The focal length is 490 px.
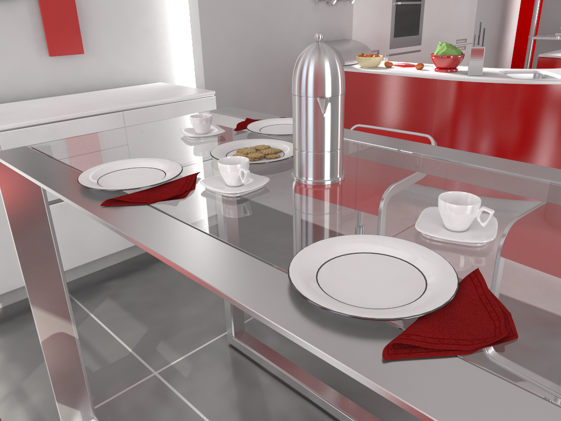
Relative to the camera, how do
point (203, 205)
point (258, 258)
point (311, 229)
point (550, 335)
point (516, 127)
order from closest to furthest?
1. point (550, 335)
2. point (258, 258)
3. point (311, 229)
4. point (203, 205)
5. point (516, 127)

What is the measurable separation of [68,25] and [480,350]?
9.74ft

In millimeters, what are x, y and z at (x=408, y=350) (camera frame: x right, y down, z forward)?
(133, 145, 504)

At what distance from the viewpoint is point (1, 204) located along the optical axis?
7.29 feet

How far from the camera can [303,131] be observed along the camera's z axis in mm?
949

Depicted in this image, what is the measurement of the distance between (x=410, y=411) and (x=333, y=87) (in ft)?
2.06

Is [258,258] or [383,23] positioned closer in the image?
[258,258]

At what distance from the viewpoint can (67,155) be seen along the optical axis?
1.23 m

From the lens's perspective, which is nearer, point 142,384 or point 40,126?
point 142,384

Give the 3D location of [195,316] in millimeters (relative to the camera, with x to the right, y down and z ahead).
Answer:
(-399, 497, 2288)

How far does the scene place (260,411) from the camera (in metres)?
1.74

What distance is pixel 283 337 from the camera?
212 cm

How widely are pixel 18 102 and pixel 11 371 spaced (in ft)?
4.84

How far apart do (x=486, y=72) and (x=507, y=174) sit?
2.67 m

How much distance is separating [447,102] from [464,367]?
3054mm

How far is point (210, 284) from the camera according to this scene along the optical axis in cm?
64

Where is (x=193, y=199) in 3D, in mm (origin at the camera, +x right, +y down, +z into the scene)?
(-166, -21, 923)

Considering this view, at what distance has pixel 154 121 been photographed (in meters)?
1.57

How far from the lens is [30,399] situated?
5.96 ft

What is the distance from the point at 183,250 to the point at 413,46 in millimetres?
4945

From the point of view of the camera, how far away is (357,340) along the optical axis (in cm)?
52

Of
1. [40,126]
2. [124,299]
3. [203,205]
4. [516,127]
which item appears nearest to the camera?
[203,205]
